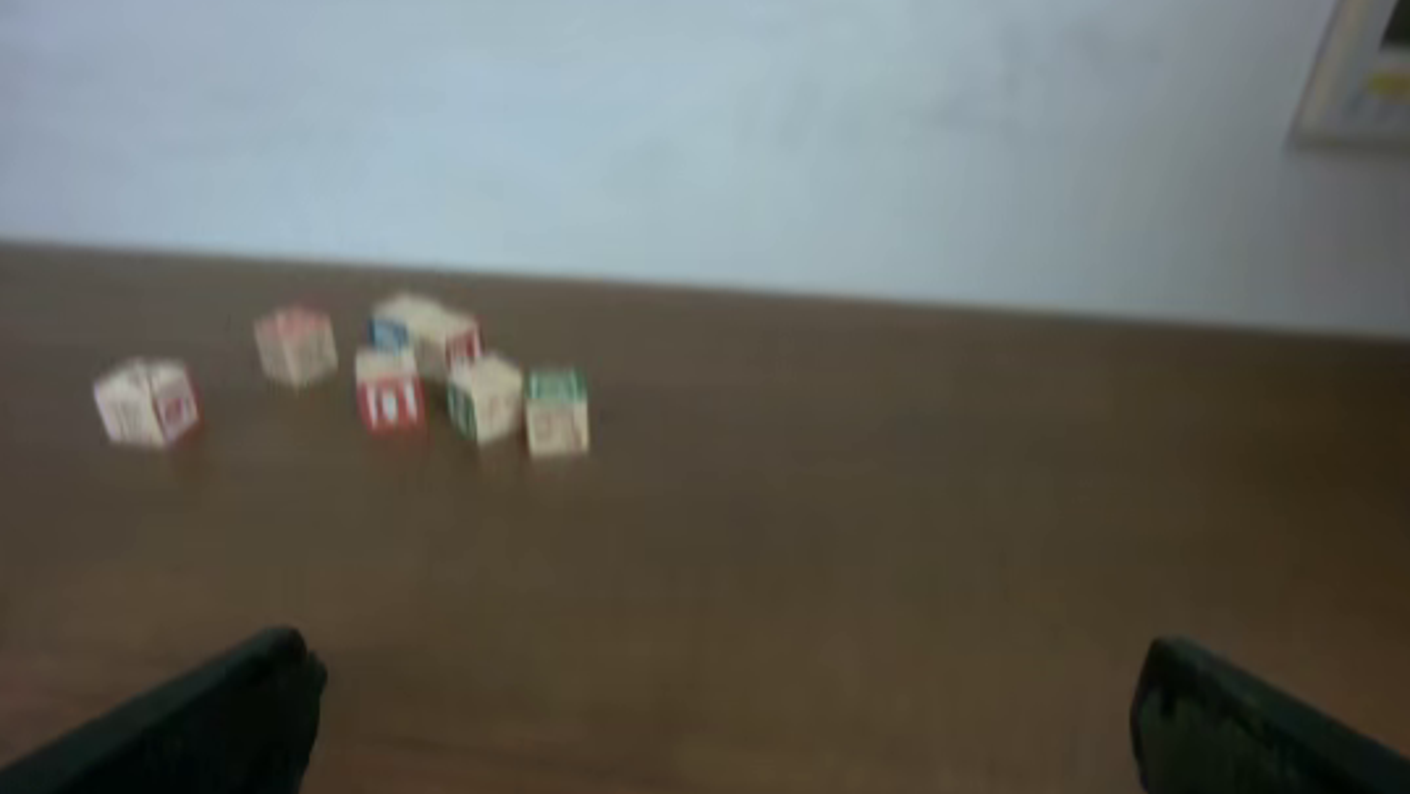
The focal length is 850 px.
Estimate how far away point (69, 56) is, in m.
0.584
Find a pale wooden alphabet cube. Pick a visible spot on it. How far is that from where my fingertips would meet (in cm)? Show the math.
Where the fingertips would meet: pixel (719, 676), depth ≈ 9.5 cm
Pale wooden alphabet cube: pixel (142, 394), depth ≈ 41.2 cm
Forward = object depth − fingertip depth = 41.2 − 9.5 = 31.7 cm
Right of the fingertips ≈ -28.2 cm
Down from the fingertips ≈ -2.0 cm
Total distance = √(forward² + right² + down²) = √(31.7² + (-28.2)² + (-2.0)²) = 42.5 cm
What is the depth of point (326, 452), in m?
0.431
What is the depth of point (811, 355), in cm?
54.8
